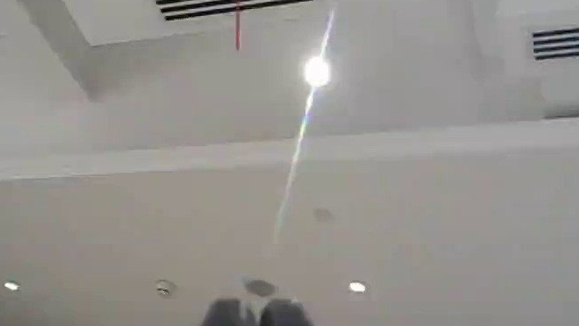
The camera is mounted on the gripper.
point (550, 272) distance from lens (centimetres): 336.5
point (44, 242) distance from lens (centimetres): 386.8
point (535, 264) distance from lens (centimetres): 333.1
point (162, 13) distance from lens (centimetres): 272.1
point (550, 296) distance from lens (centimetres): 353.4
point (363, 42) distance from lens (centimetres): 303.5
